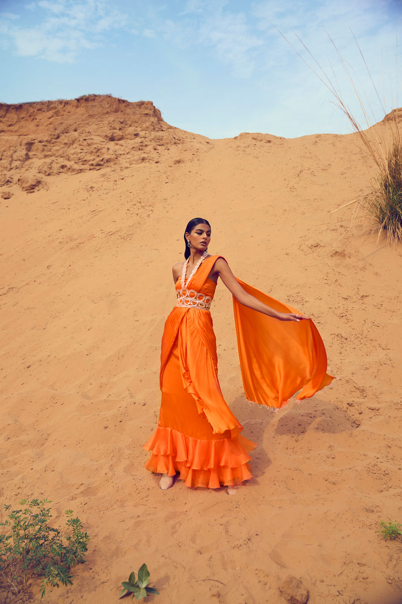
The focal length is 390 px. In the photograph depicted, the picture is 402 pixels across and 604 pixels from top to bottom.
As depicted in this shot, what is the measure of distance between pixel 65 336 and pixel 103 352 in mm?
833

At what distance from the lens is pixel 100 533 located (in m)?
2.41

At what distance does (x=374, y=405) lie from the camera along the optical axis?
3660 mm

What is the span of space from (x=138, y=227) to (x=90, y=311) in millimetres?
2973

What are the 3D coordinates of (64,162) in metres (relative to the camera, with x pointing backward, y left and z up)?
(-11.91, 4.23, 4.30)

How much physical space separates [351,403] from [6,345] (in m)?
4.76

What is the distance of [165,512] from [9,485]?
132 centimetres

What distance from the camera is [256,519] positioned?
2.50m

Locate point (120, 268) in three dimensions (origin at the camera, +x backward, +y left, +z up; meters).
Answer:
(-7.12, 1.48, 0.63)

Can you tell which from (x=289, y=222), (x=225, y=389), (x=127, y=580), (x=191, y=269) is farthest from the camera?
(x=289, y=222)

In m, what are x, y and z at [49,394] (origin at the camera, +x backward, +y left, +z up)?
(-4.41, 1.73, -1.06)

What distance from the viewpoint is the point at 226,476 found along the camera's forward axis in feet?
9.09

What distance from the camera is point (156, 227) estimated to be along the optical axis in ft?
27.0

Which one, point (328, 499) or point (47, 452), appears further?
point (47, 452)

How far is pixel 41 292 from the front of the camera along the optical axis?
6.98m

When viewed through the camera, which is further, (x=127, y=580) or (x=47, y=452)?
(x=47, y=452)

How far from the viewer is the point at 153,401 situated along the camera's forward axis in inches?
162

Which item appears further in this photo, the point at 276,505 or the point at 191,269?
the point at 191,269

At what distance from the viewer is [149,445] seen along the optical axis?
304 centimetres

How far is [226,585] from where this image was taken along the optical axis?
2.01 m

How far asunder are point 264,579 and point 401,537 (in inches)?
32.8

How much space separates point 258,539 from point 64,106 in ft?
46.7

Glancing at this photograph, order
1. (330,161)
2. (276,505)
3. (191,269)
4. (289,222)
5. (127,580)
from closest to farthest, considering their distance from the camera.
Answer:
1. (127,580)
2. (276,505)
3. (191,269)
4. (289,222)
5. (330,161)
